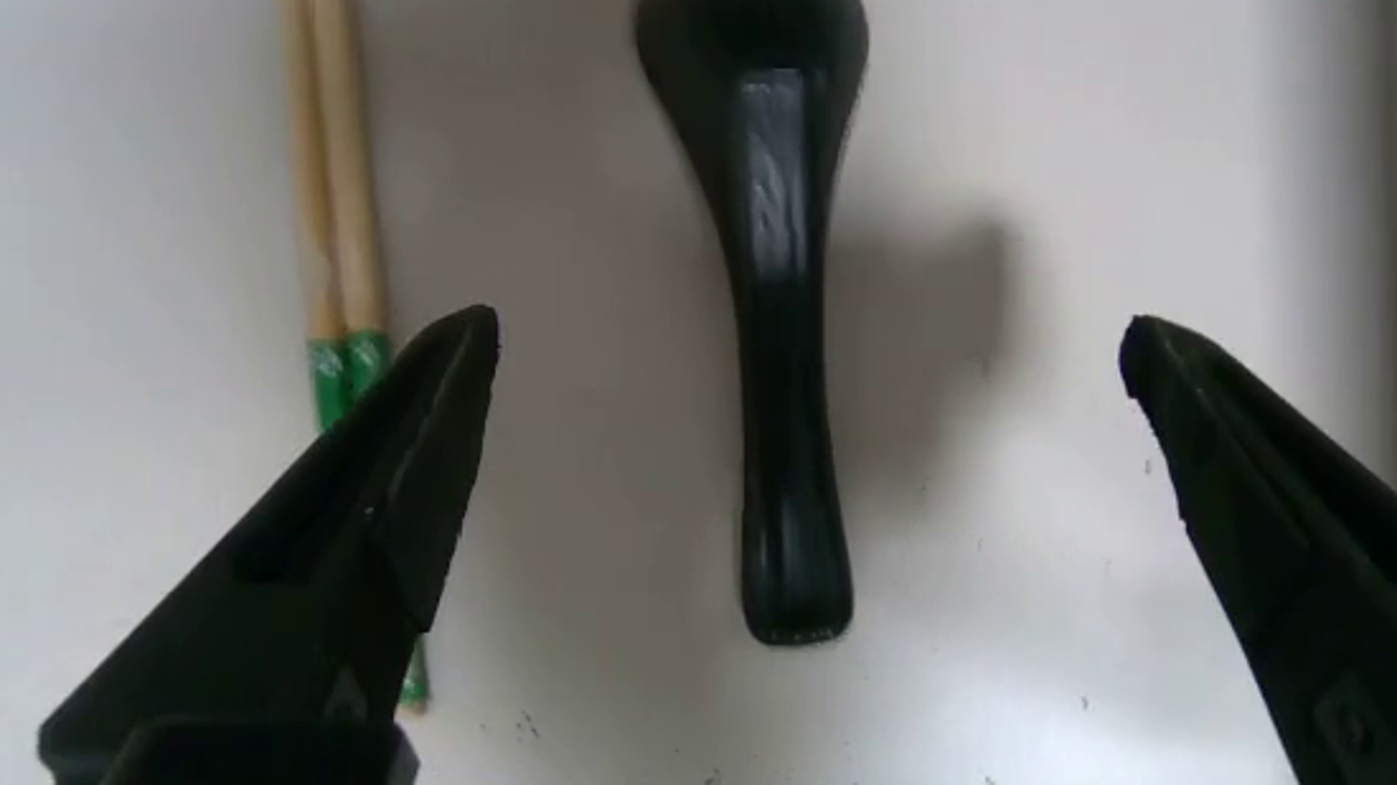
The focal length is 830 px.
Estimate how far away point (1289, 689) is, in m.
0.086
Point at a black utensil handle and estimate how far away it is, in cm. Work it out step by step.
Pixel: (796, 552)
Endpoints: (767, 69), (801, 640)
Span in pixels = √((801 − 767)² + (640 − 69)²) = 572 px
Real span ≈ 10.7 cm
Distance = focal length × real span / span in pixels = 830 × 10.7 / 572 = 15.5 cm
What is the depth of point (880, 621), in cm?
17.1
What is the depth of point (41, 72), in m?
0.169
